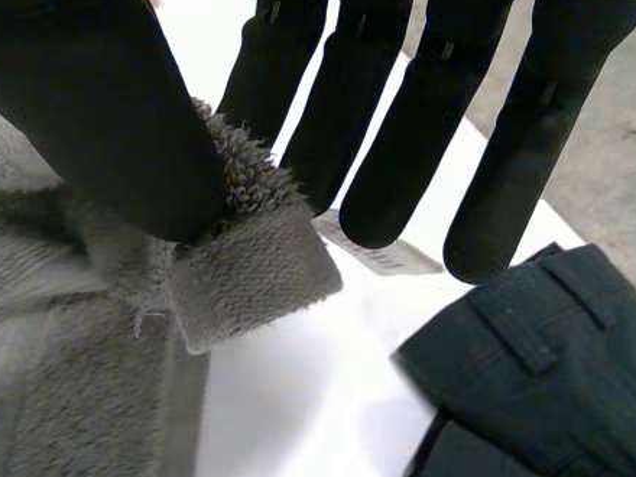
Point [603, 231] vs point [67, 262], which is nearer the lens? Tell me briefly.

Going with point [67, 262].

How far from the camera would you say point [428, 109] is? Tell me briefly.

Maybe 12.9 cm.

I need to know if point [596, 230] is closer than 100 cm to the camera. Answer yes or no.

Yes

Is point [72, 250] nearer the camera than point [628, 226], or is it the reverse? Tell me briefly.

Point [72, 250] is closer.

